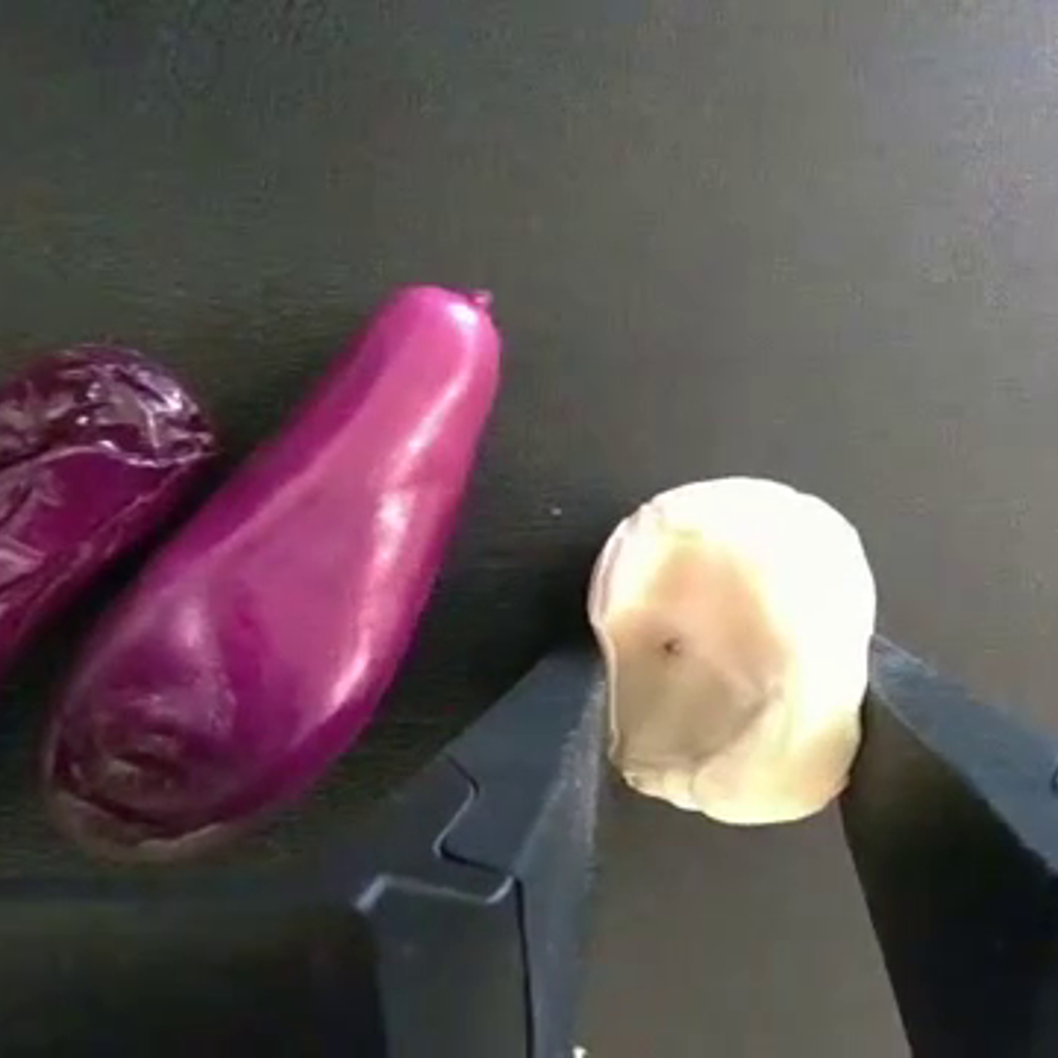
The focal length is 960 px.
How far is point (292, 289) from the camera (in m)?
0.11
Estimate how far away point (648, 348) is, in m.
0.12
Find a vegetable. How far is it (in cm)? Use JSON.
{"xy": [24, 486], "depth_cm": 8.6}
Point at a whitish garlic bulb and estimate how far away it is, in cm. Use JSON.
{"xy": [730, 577], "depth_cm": 9.4}
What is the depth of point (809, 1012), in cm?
13.9
